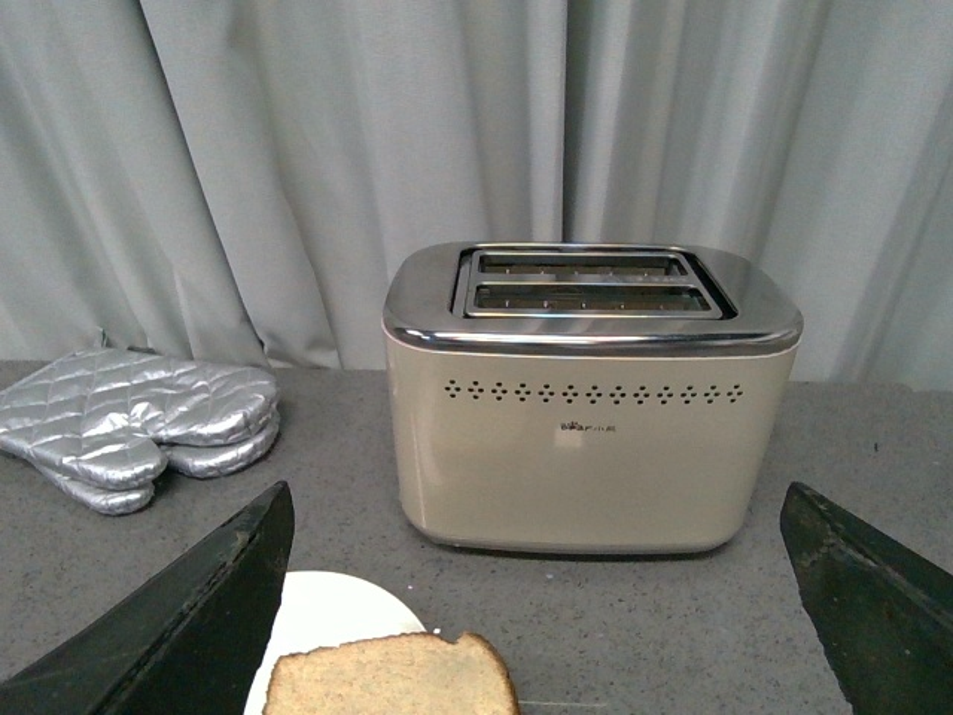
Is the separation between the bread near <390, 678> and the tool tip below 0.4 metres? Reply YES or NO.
YES
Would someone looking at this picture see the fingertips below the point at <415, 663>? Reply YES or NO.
NO.
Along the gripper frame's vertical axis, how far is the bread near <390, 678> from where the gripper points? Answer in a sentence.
The gripper's vertical error to the bread near <390, 678>, expressed in its own frame, is 232 millimetres down.
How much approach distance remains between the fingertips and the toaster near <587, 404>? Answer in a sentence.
Along the tool axis, the toaster near <587, 404> sits beyond the tool tip by 207 millimetres.
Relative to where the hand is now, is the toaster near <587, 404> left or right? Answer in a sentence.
Aligning the TCP with the toaster near <587, 404> requires a shift to the right.
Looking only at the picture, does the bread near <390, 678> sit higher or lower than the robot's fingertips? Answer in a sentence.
The bread near <390, 678> is lower in the picture.
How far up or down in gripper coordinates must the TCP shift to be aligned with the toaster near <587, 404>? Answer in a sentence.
The up/down offset of the toaster near <587, 404> from the tool axis, in the tool frame, is 120 millimetres down.
